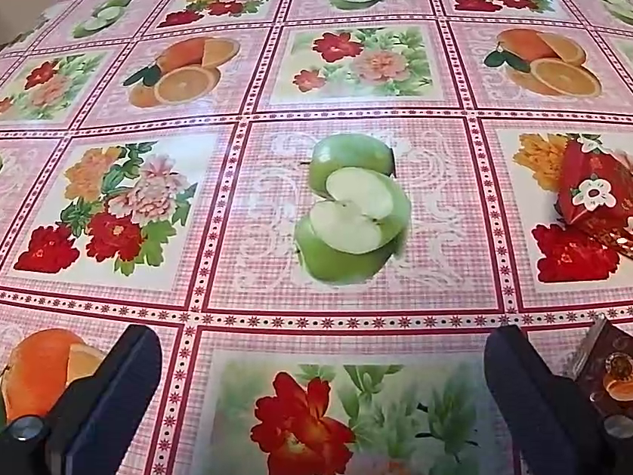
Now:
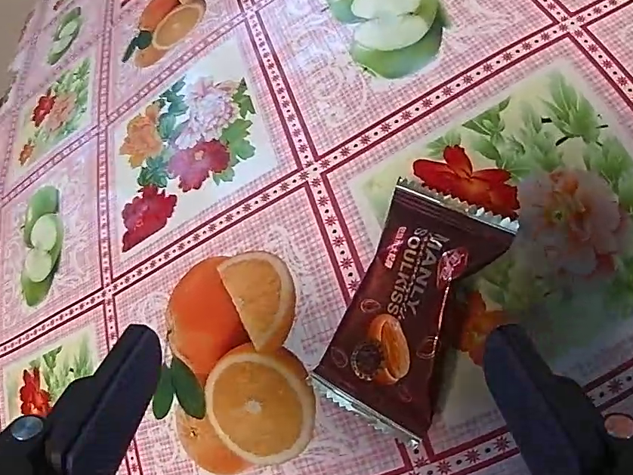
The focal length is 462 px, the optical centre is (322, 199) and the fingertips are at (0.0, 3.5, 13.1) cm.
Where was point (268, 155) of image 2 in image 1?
[169, 275]
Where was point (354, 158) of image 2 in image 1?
[233, 333]
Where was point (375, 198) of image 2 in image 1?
[227, 382]
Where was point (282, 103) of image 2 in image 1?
[210, 234]
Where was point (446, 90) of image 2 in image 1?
[352, 322]
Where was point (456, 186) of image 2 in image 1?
[300, 420]
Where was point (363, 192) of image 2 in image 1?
[221, 369]
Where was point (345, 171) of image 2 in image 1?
[219, 338]
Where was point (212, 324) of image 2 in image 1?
[40, 389]
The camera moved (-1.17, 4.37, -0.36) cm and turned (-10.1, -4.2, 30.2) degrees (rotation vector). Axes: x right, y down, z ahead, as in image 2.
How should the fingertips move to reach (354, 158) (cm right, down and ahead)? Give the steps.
Same point in image 1: (233, 333)
Lens distortion: small
With the camera's turn undone = (233, 333) rotated by (10.1, 4.2, -30.2) degrees = (324, 268)
Shift in y = 268 - 158 = 110 px
Pixels from centre = 268 - 199 = 69 px
Depth = (focal length × move down - pixels from centre × move ahead) / shift = (462 × 4.37 - 69 × (-0.36)) / 110 = (2018.94 - (-24.84)) / 110 = 2043.78 / 110 = 18.6 cm
Right of the camera = (x - centre x) × depth / focal length = (354 - 322) × 18.6 / 462 = 1.3 cm
Down from the camera = (y - centre y) × depth / focal length = (158 - 199) × 18.6 / 462 = -1.7 cm
Offset = (right, down, depth) - fingertips = (1.3, -1.7, 18.6) - (0.0, 3.5, 13.1) = (1.3, -5.2, 5.5) cm
Between the fingers? no
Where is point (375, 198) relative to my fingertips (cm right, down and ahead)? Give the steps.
Same point in image 1: (227, 382)
Lens distortion: too large to triangulate
Estimated depth ≈ 16.5 cm
Right of the camera = (x - centre x) × depth / focal length = (375 - 322) × 16.5 / 462 = 1.9 cm
Down from the camera = (y - centre y) × depth / focal length = (198 - 199) × 16.5 / 462 = 0.0 cm
Offset = (right, down, depth) - fingertips = (1.9, 0.0, 16.5) - (0.0, 3.5, 13.1) = (1.9, -3.5, 3.4) cm
Between the fingers? no
